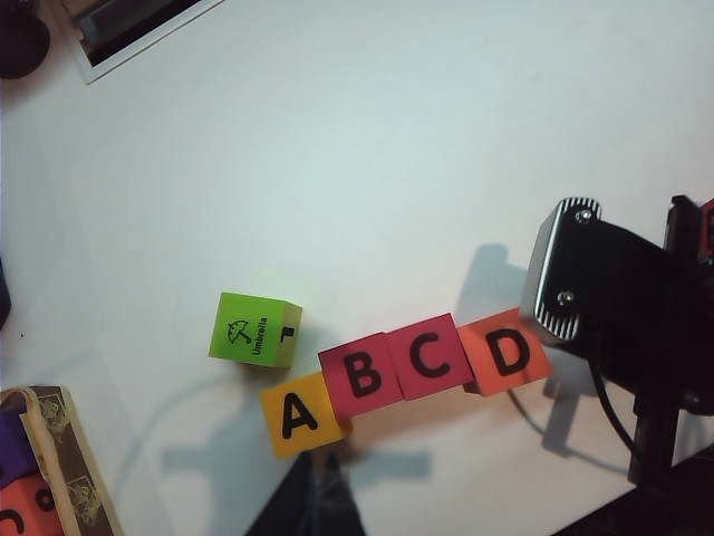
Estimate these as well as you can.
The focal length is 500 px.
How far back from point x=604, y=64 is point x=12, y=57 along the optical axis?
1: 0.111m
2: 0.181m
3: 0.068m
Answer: 3
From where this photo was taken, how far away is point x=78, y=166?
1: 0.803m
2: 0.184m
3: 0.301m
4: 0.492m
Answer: 4
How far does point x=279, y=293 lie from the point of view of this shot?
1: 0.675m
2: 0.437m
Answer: 2
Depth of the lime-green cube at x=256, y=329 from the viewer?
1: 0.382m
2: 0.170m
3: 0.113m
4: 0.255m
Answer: 1
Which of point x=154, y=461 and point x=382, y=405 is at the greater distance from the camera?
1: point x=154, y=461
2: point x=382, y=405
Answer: 1
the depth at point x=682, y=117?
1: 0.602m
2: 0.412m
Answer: 2
